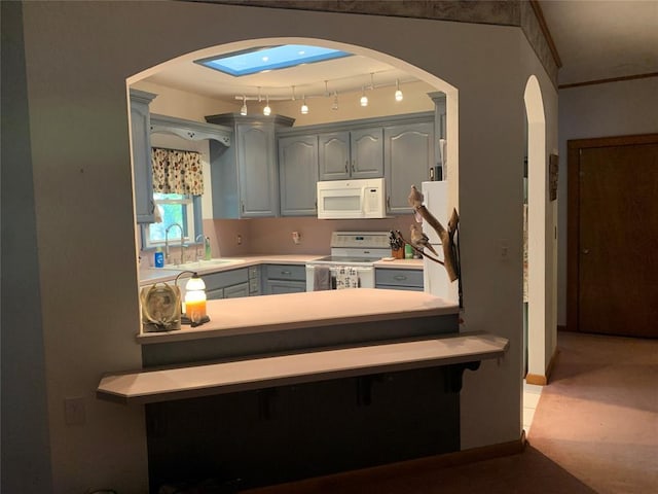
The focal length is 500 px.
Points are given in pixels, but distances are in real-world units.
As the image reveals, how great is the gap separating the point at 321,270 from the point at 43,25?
3.29m

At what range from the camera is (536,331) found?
380 cm

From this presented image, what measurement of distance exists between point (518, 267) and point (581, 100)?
10.6 feet

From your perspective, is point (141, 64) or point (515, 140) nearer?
point (141, 64)

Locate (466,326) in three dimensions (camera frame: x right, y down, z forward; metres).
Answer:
(0.73, 0.42, 2.66)

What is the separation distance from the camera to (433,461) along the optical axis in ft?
8.75

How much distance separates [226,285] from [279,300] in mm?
2029

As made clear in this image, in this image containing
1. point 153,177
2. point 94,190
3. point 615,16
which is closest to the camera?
point 94,190

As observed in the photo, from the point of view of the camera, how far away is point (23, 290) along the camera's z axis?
2072 mm

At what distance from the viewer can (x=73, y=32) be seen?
6.69ft

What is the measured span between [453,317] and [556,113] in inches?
104

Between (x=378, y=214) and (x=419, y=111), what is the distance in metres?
1.08

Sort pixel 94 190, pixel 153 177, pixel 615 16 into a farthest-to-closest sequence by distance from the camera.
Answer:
pixel 153 177
pixel 615 16
pixel 94 190

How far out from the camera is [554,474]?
264 centimetres

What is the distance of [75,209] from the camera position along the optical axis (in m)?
2.09

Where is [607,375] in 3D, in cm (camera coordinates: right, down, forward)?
(227, 104, 408)

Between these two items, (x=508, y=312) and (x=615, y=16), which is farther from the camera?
(x=615, y=16)

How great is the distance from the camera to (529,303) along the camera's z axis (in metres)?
3.79

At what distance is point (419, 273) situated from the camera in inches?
174

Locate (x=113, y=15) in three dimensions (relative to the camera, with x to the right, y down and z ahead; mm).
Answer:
(-898, -962, 2086)

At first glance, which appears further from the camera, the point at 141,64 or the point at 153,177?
the point at 153,177

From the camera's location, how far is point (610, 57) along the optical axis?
422cm

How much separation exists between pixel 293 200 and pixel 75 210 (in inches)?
134
